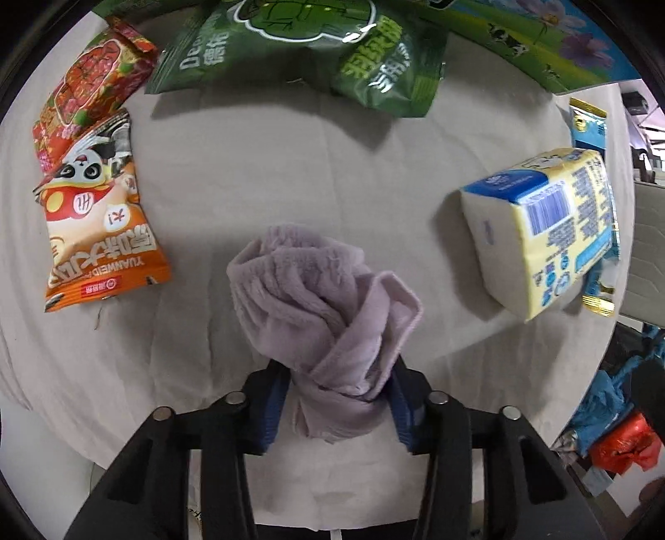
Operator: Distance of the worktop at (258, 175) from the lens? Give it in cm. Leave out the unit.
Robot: 10.6
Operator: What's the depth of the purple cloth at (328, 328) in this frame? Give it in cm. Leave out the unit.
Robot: 9.2
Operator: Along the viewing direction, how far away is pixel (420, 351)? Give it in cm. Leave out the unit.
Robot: 13.2
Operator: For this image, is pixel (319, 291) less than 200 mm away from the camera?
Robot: yes
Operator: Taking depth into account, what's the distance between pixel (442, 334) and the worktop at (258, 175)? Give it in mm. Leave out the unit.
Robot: 126
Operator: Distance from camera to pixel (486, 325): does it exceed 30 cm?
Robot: no
